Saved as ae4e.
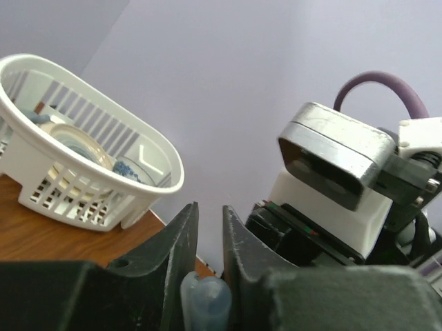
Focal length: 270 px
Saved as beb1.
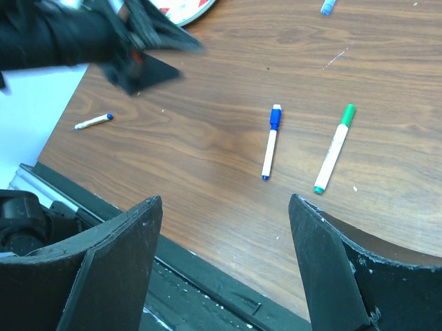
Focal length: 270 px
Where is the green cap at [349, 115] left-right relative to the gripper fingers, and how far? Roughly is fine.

right 0.16 m

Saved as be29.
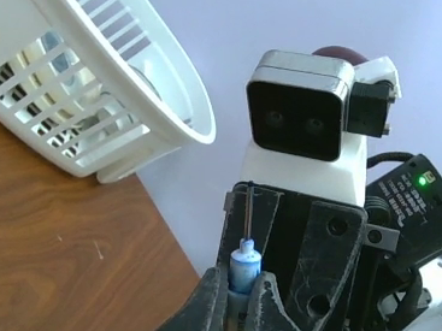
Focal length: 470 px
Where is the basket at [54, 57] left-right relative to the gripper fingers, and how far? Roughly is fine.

left 0.19 m

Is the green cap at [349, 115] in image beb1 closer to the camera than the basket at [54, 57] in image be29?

yes

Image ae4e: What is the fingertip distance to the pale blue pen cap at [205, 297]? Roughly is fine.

0.07 m

